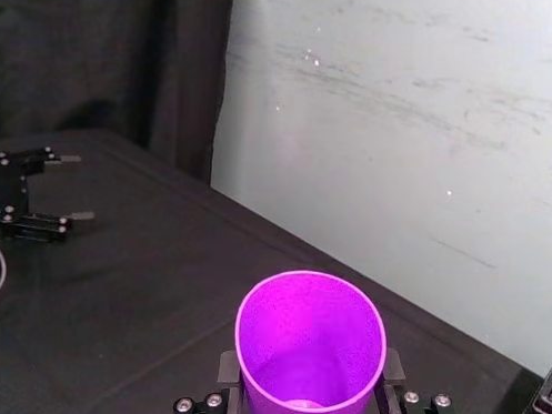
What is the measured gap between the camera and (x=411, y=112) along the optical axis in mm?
727

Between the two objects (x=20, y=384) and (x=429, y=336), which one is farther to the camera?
(x=429, y=336)

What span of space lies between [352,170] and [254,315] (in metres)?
0.689

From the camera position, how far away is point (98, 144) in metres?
0.814

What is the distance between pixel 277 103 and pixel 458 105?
0.384 meters

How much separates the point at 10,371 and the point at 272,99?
0.718 metres

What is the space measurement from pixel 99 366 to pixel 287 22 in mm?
718

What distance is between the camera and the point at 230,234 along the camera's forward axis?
0.595 metres

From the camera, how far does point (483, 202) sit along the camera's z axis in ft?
2.224

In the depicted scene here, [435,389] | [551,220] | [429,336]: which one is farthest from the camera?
[551,220]

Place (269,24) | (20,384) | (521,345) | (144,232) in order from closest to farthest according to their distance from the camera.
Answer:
(20,384) → (144,232) → (521,345) → (269,24)

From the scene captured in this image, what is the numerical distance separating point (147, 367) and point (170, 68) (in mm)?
678

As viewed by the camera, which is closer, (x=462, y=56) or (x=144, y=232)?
(x=144, y=232)

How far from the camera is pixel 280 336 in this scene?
0.627ft

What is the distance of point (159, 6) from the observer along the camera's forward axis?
0.823 metres

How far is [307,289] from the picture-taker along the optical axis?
18.1cm

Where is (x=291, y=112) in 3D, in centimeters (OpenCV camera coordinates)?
(3.2, -19.3, 91.0)

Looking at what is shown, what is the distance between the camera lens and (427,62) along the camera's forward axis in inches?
27.19

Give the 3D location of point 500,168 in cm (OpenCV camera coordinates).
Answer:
(33.5, -5.8, 64.9)

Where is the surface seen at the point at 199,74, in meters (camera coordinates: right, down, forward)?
(-0.152, -0.261, 0.879)

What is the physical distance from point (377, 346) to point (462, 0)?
629mm

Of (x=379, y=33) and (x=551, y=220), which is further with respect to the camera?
(x=379, y=33)

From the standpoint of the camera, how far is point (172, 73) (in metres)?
0.905
